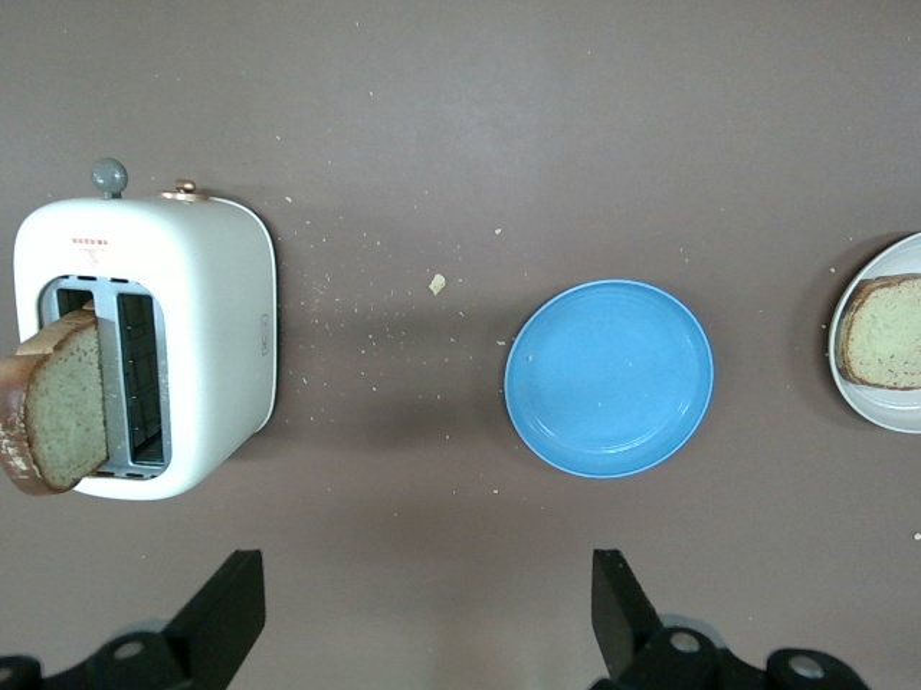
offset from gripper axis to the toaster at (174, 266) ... Left: 187 mm and up: 101 mm.
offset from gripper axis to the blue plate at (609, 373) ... Right: 151 mm and up: 7 mm.
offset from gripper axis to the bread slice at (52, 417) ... Left: 250 mm and up: 4 mm.
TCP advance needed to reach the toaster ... 220 mm.
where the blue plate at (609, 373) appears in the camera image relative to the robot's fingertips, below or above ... Above.
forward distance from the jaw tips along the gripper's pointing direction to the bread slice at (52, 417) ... 184 mm.
